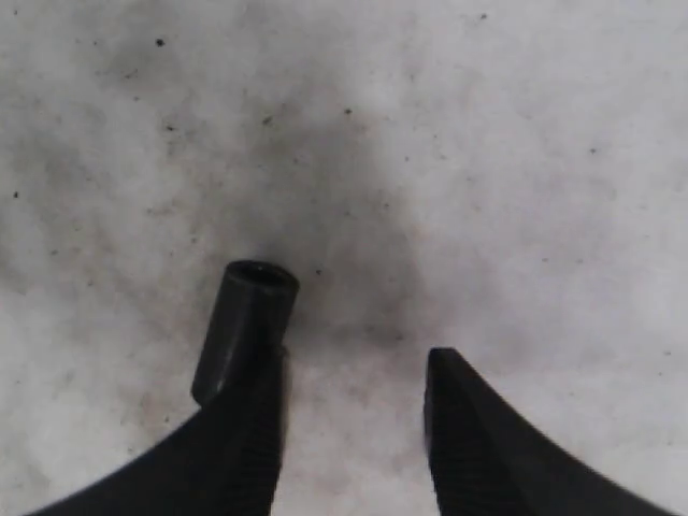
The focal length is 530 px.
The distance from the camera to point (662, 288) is 12.7 cm.
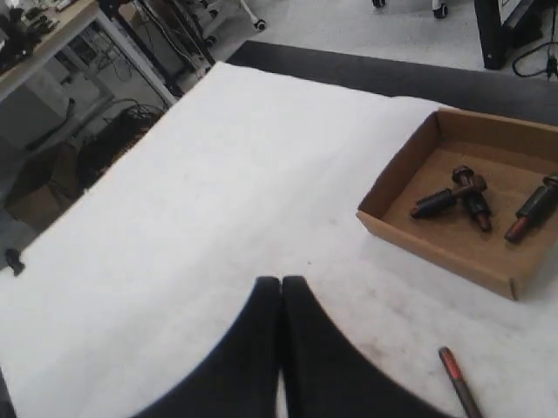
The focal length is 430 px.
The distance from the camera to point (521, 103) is 46.6 cm.
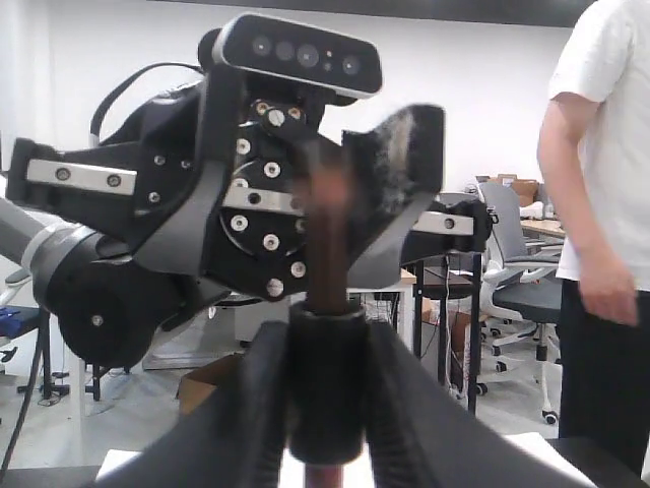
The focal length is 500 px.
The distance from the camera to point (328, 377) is 10.6 cm.
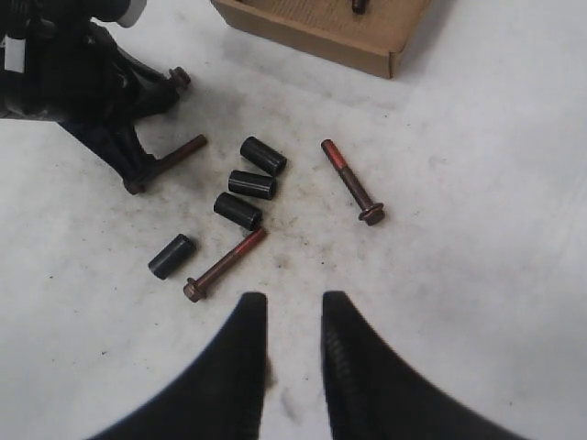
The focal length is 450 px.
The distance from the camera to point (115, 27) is 41.2 cm.
